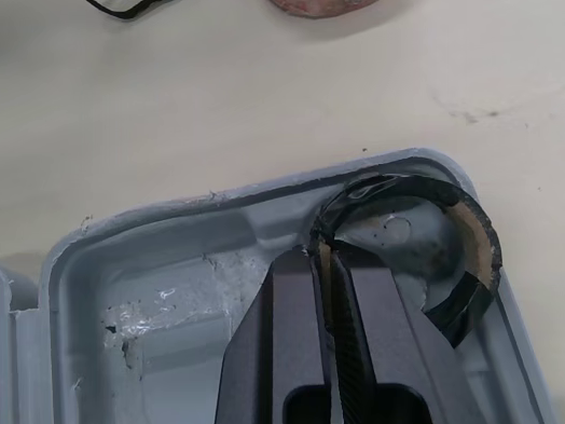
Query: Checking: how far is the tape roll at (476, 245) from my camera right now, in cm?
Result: 9.0 centimeters.
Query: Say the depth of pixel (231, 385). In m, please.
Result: 0.062 meters.
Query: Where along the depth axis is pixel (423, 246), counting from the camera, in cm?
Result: 11.5 centimeters.
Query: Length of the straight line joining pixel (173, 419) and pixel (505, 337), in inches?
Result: 3.5 inches.
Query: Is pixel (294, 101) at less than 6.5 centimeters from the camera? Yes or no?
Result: No.
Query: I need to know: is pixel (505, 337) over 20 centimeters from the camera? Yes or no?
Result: No.
